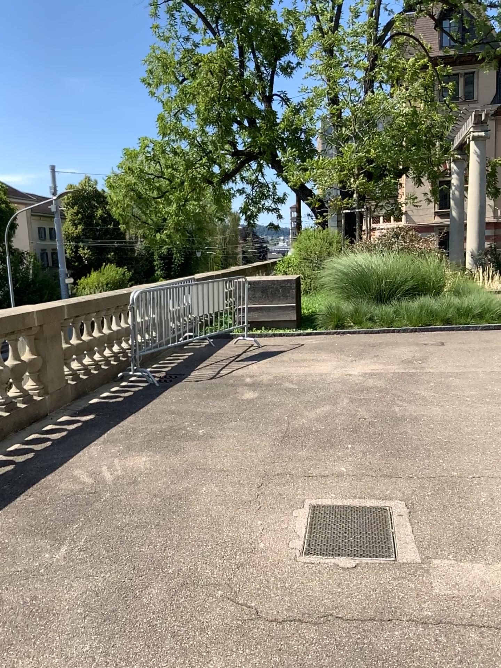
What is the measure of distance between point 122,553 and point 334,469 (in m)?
1.50

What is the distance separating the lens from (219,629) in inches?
87.4

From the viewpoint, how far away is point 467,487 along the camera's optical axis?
3268mm

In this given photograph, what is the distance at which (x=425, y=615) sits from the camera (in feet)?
7.26

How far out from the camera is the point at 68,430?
16.3 ft

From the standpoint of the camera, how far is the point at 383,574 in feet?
8.23

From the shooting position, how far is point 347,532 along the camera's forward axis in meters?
2.88

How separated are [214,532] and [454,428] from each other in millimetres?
2243

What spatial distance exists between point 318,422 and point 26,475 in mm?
2341

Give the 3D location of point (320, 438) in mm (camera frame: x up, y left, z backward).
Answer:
(-876, -561, -4355)

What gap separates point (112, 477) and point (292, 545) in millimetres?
1585

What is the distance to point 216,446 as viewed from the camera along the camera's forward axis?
437cm

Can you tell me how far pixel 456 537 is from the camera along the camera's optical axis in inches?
108

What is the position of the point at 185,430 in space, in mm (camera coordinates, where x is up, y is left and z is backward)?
(-904, 558, -4832)

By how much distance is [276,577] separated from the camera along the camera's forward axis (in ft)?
8.36

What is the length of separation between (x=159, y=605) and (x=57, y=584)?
560 mm

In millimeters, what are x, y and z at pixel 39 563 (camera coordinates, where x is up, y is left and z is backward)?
(-1207, 1071, -2828)
